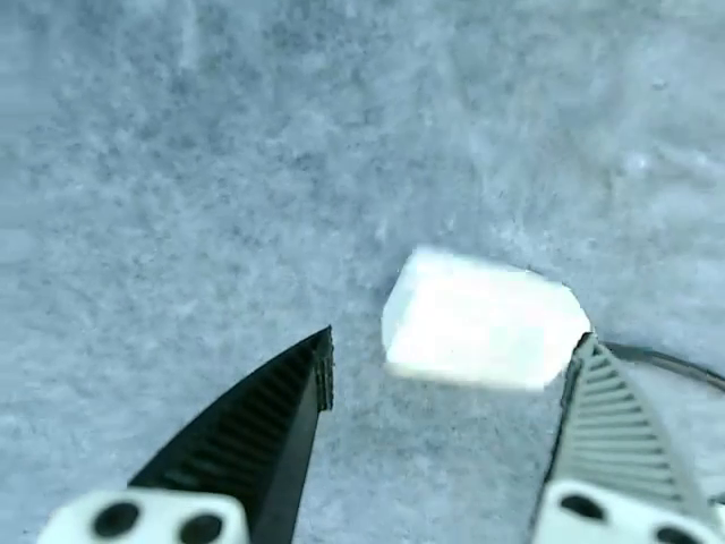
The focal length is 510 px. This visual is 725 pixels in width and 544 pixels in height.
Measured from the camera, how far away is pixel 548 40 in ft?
0.313

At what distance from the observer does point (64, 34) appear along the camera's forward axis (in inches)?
4.42

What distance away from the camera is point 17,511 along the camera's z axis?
0.278 meters

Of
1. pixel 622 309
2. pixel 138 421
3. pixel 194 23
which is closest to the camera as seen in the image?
pixel 194 23

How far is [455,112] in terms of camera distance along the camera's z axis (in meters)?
0.107

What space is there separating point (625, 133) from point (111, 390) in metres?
0.186

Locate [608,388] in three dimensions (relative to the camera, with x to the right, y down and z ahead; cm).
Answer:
(4.6, 2.2, 9.7)

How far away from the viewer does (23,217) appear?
148mm

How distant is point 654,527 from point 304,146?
9.6 cm

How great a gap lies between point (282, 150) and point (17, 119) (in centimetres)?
6.9

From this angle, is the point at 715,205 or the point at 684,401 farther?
the point at 684,401

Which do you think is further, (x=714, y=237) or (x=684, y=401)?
(x=684, y=401)

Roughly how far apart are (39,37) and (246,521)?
0.366ft

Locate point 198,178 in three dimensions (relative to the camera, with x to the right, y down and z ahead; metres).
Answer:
(-0.041, -0.024, 0.129)

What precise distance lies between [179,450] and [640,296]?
11.0 centimetres

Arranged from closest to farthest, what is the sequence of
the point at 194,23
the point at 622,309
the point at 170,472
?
the point at 170,472 < the point at 194,23 < the point at 622,309

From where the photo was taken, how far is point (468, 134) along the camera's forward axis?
0.109m

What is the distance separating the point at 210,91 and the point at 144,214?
43mm

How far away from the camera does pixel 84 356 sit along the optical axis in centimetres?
18.3

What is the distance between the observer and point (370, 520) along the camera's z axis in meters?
0.215

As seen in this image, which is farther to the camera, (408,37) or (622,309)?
(622,309)

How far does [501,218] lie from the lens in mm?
120

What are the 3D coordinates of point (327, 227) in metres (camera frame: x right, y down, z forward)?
(-0.009, -0.012, 0.131)
